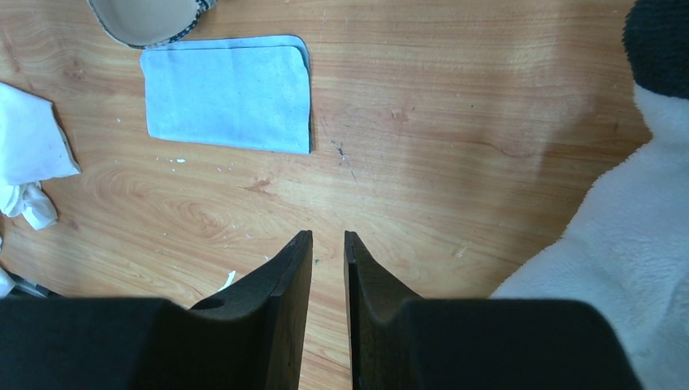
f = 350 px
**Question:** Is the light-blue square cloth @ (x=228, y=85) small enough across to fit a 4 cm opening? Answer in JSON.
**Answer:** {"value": false}

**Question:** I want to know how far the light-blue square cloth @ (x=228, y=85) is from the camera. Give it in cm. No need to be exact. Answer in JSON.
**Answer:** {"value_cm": 23}

